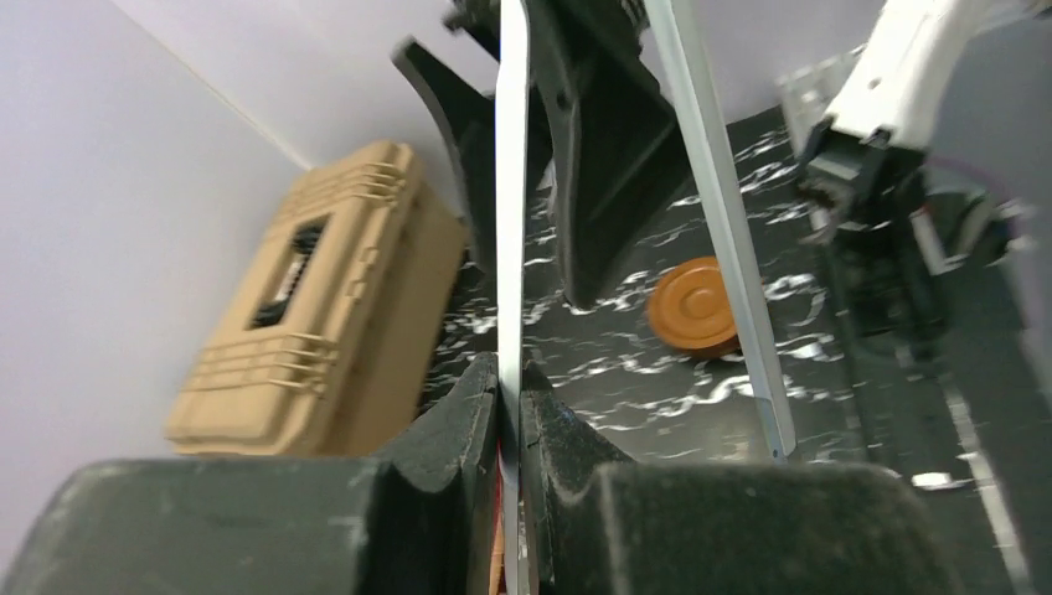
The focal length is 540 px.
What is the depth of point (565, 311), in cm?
68.2
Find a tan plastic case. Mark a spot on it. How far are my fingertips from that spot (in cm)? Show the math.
Where the fingertips would meet: at (507, 366), depth ≈ 14.9 cm
Tan plastic case: at (304, 383), depth ≈ 55.3 cm
Ahead = object depth − fingertip depth = 55.3 − 14.9 = 40.4 cm
Right of the fingertips ≈ -21.6 cm
Down from the fingertips ≈ 6.6 cm
Total distance = √(ahead² + right² + down²) = √(40.4² + (-21.6)² + 6.6²) = 46.3 cm
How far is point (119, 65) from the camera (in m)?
0.693
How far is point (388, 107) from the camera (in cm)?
79.2
